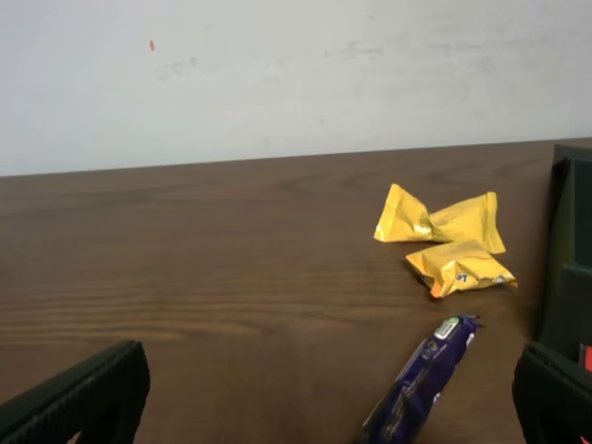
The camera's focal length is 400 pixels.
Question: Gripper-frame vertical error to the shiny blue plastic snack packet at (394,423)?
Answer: 11.8 centimeters down

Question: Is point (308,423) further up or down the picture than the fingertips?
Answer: Down

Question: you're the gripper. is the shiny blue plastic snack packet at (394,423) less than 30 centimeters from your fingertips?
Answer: Yes

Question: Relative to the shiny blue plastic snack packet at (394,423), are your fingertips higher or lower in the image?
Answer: Higher

